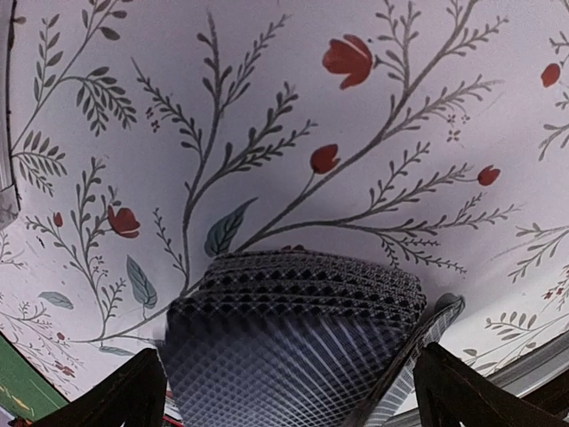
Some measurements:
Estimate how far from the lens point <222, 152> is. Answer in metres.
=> 0.076 m
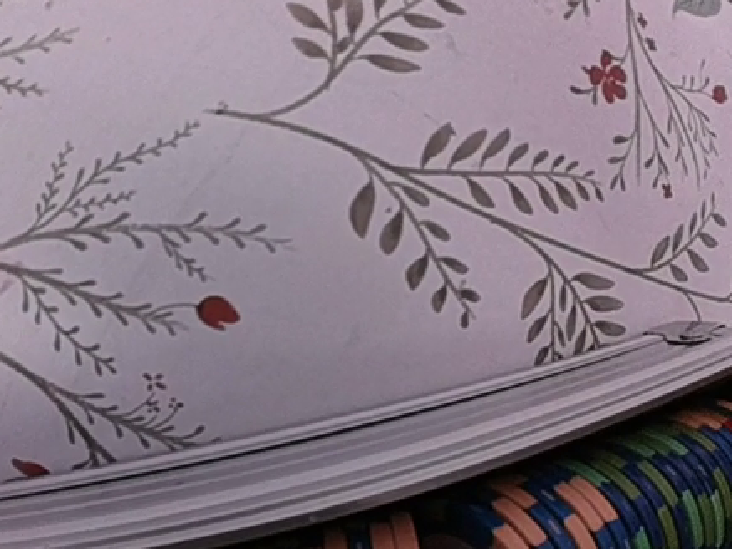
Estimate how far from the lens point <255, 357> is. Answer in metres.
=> 0.097 m
